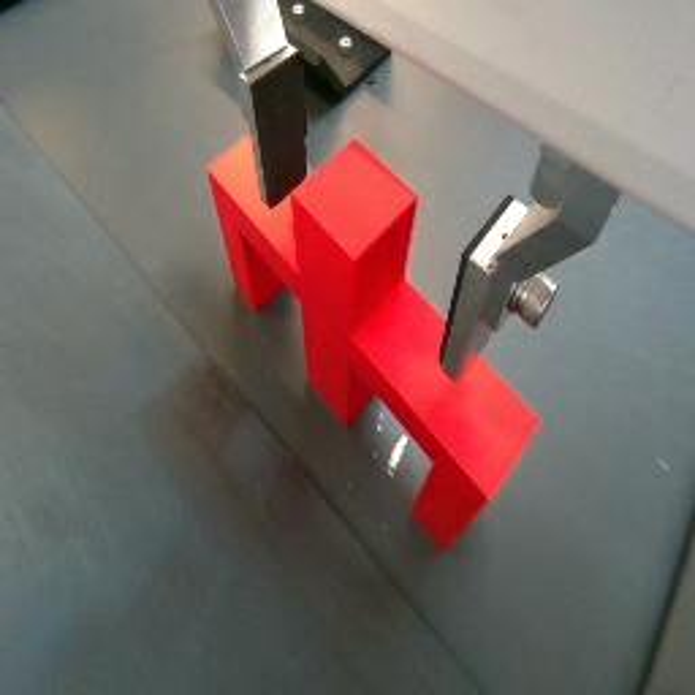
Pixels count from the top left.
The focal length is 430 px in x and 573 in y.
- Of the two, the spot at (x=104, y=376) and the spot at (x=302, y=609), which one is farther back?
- the spot at (x=104, y=376)
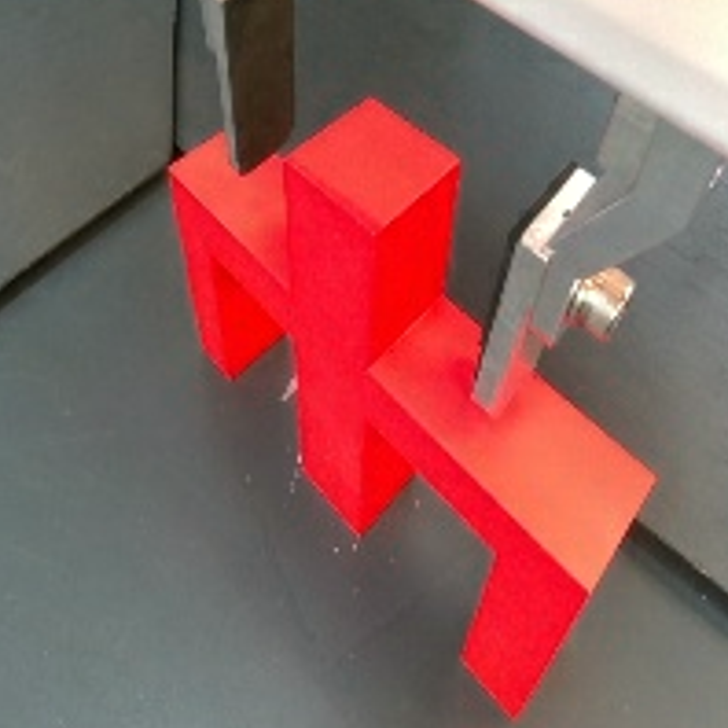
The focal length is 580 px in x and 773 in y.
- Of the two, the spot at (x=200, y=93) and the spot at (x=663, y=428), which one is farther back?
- the spot at (x=200, y=93)
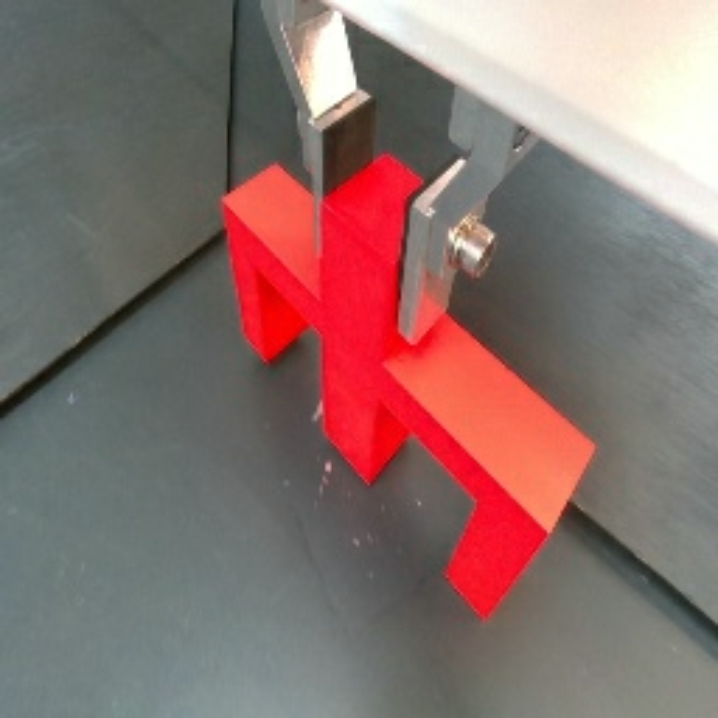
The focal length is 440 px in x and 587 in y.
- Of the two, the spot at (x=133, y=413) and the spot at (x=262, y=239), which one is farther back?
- the spot at (x=133, y=413)
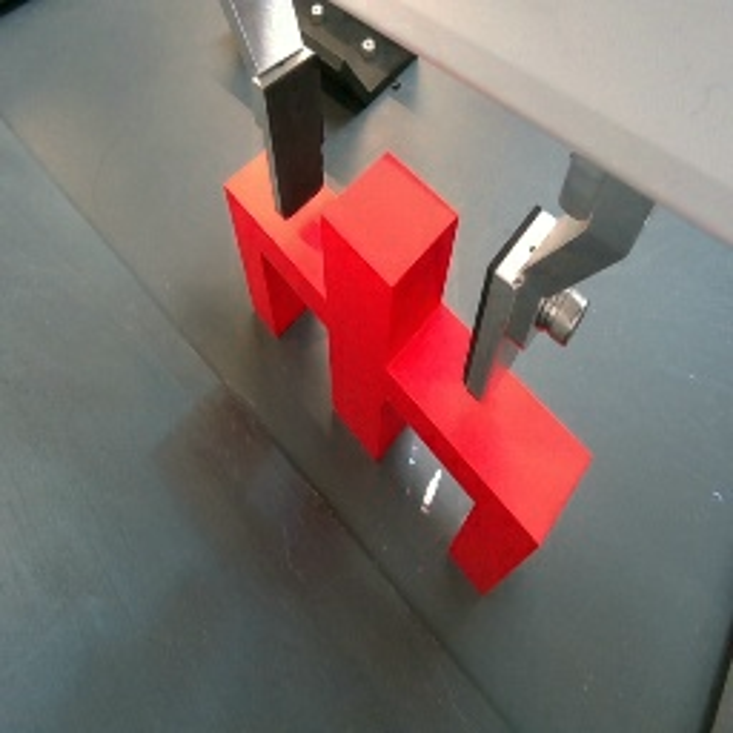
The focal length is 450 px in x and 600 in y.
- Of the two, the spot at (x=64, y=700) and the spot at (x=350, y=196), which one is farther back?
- the spot at (x=64, y=700)
